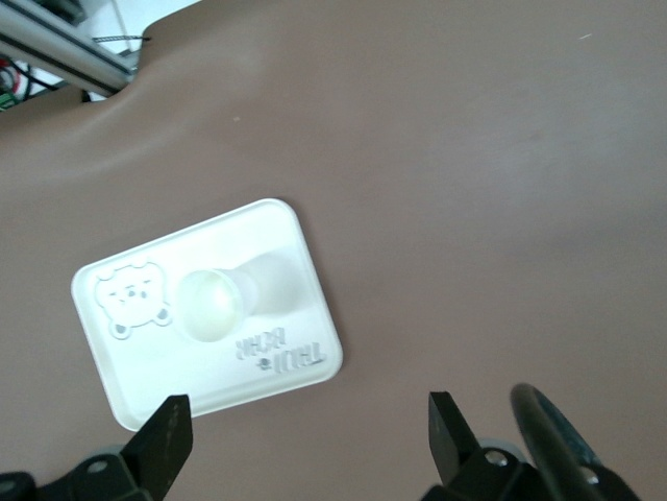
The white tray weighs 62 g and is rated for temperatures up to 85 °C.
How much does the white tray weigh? The white tray weighs 62 g.
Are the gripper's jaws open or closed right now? They are open.
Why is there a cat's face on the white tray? The face on the tray isn't a cat's; it looks like a cartoon bear.
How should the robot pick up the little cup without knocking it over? Grip it gently by its sides and lift it straight up.
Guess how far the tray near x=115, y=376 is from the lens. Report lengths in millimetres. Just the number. 517
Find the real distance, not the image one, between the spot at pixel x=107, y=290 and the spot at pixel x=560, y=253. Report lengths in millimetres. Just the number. 537
